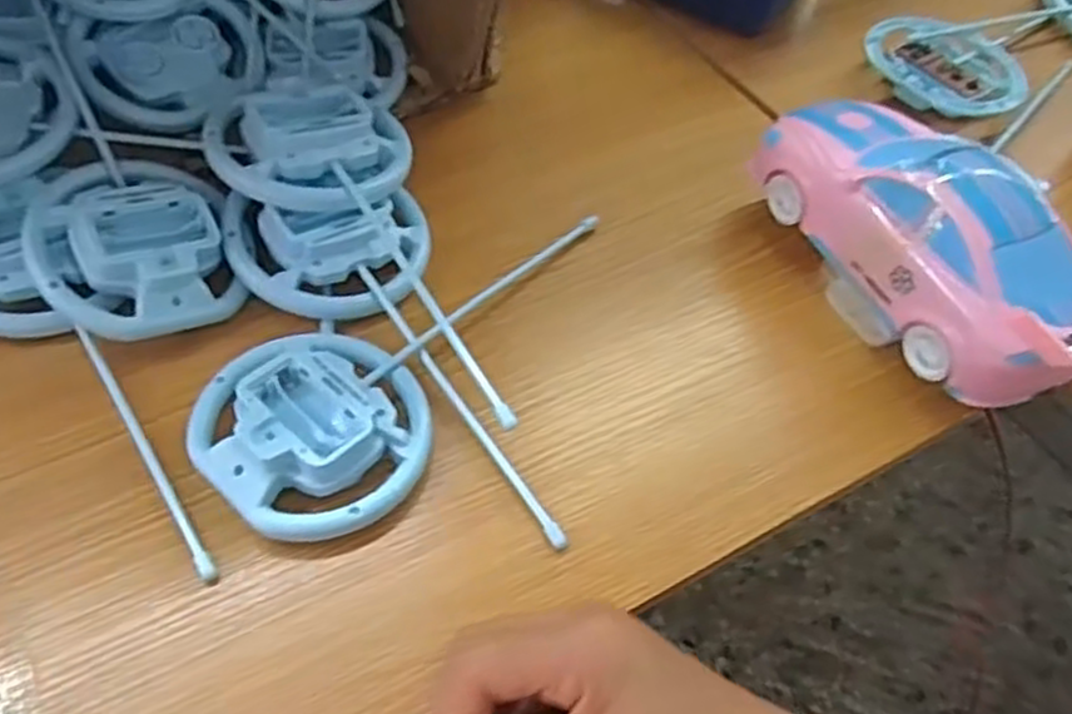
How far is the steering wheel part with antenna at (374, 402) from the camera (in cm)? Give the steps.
Endpoints: (192, 466), (596, 221)
Actual span ≈ 22.8 cm
Span in pixels = √((596 - 192)² + (466 - 221)²) = 472 px
Focal length ≈ 900 px
Depth = focal length · actual span / span in pixels = 900 · 22.8 / 472 = 43.5 cm
